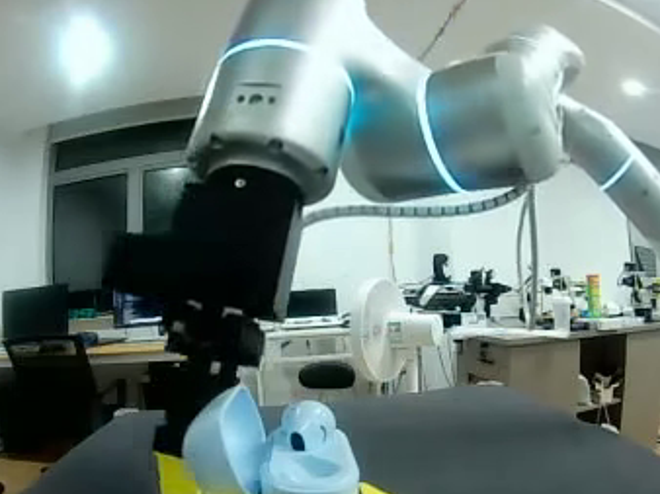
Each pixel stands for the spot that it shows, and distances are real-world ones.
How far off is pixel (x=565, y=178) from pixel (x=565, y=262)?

I'd say 0.73 m.

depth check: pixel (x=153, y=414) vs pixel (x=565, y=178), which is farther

I'd go with pixel (x=565, y=178).

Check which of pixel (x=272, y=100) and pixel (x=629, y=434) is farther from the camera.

It would be pixel (x=629, y=434).

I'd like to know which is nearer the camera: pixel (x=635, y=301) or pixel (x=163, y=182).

It looks like pixel (x=635, y=301) is nearer.

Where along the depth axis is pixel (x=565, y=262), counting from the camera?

The depth is 2.98 m.

